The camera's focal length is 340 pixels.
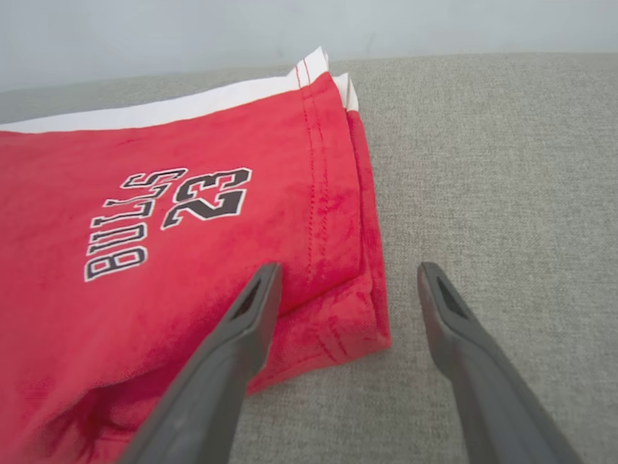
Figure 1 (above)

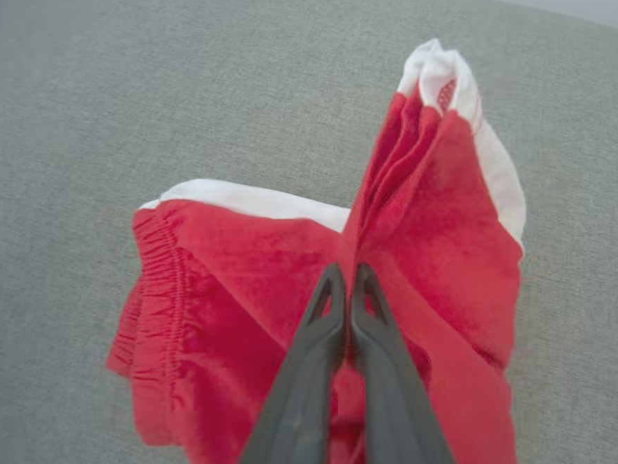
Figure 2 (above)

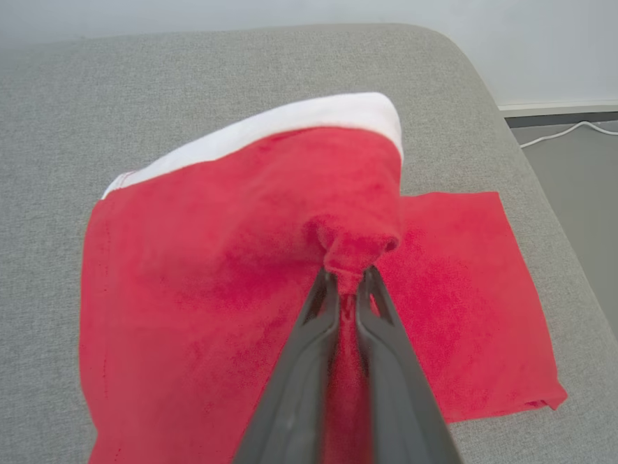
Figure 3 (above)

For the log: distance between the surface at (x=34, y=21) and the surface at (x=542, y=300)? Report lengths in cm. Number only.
62.5
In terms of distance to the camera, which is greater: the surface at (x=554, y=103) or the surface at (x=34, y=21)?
surface at (x=554, y=103)
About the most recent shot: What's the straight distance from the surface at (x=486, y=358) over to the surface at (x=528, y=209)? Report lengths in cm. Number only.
13.6
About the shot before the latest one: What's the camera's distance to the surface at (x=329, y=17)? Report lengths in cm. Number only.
27.2
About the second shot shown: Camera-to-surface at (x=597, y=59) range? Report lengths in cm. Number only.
23.6
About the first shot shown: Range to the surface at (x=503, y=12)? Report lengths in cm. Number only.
29.6
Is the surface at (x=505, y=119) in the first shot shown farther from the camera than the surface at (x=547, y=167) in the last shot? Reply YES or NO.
NO
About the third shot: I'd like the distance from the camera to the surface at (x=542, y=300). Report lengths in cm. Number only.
21.7
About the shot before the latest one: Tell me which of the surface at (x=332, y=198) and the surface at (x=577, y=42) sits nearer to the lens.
surface at (x=332, y=198)
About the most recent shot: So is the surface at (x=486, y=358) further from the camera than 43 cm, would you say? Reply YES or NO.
NO
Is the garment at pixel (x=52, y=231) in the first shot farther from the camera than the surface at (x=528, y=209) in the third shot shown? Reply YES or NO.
NO
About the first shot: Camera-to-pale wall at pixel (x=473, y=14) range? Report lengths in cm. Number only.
30.5
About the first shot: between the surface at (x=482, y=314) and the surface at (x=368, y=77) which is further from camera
surface at (x=368, y=77)
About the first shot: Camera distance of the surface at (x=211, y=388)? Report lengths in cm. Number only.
6.9
